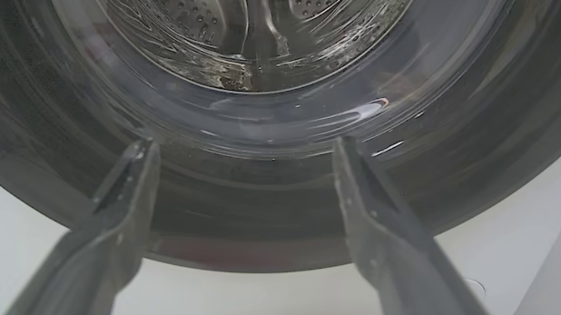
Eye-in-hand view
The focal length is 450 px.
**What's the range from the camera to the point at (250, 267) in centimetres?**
37.7 cm

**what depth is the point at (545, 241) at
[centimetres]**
48.2 cm

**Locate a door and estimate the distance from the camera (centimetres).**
(241, 143), 35.2 cm

